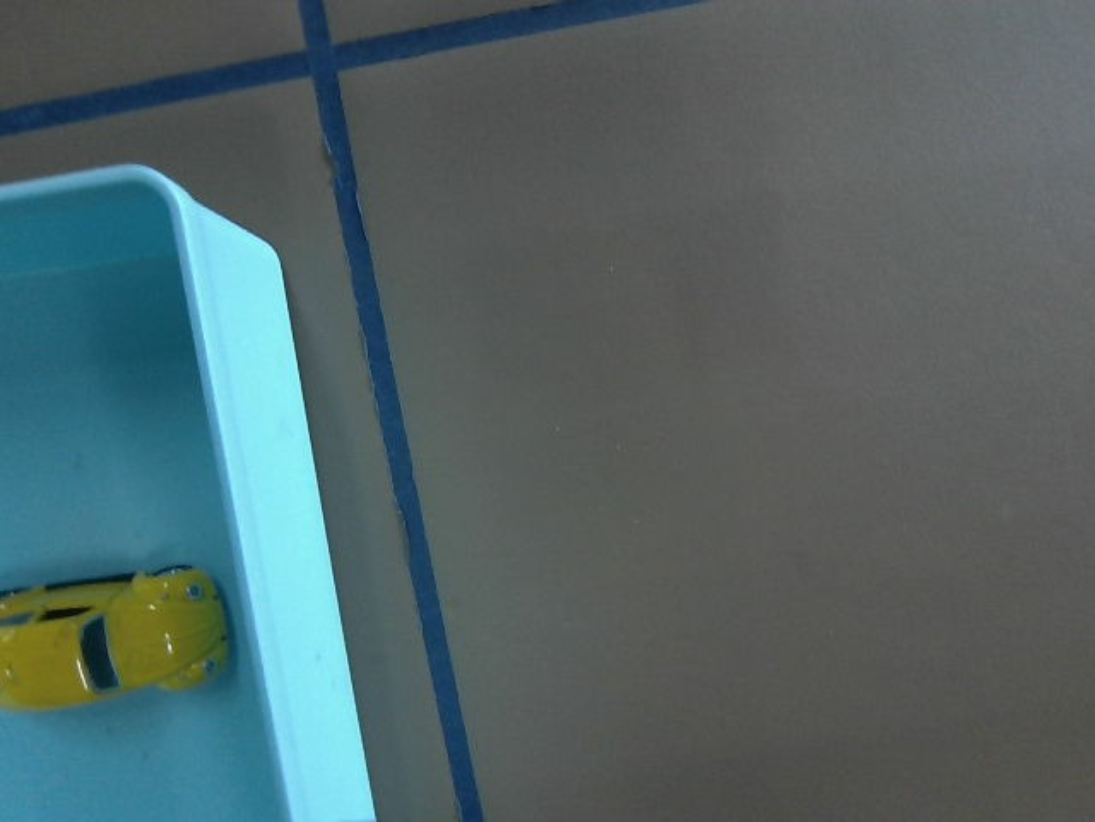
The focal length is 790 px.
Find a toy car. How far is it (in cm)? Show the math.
Pixel: (81, 641)
Opposite edges: (100, 577), (117, 694)
Span in the image = √((117 − 100)² + (694 − 577)²) = 118 px
True span ≈ 5.0 cm
Distance = focal length × true span ÷ span in the image = 790 × 5.0 ÷ 118 = 33.5 cm
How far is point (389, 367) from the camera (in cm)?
33.0
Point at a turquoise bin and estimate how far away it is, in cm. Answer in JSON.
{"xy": [158, 449], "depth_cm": 33.5}
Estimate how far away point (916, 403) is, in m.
0.33
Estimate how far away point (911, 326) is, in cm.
32.4
